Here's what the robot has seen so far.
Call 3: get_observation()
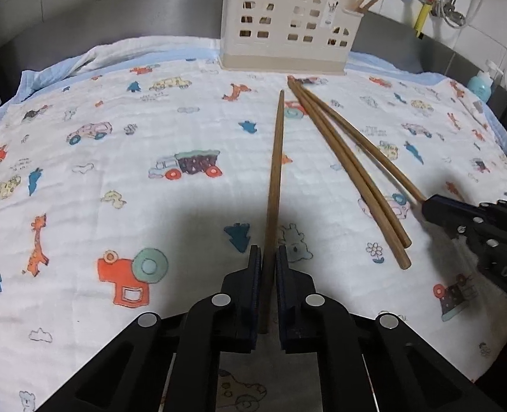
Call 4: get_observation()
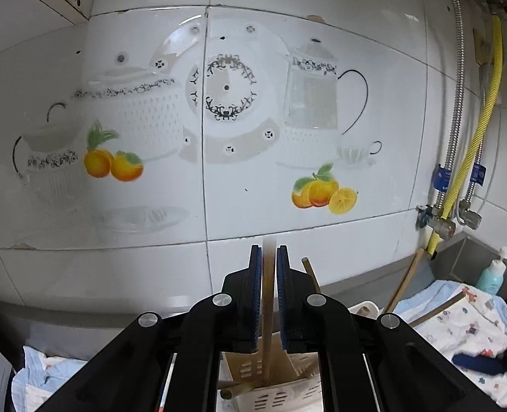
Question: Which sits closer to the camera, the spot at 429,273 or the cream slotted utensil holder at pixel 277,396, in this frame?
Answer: the cream slotted utensil holder at pixel 277,396

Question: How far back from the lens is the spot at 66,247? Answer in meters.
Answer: 0.219 meters

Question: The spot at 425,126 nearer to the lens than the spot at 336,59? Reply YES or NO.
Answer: NO

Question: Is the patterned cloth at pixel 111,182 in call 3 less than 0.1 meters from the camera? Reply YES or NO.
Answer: NO

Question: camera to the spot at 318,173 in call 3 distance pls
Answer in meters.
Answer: 0.178 meters

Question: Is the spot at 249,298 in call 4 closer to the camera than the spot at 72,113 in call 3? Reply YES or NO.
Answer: YES

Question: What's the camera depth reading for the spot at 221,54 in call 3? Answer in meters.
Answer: 0.269 meters

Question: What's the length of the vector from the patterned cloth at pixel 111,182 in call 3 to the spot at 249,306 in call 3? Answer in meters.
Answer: 0.137 meters

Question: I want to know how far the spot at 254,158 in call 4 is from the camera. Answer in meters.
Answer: 0.244 meters

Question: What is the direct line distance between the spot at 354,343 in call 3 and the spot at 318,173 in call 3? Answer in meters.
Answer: 0.140 meters

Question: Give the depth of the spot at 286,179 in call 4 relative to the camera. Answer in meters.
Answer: 0.263 meters

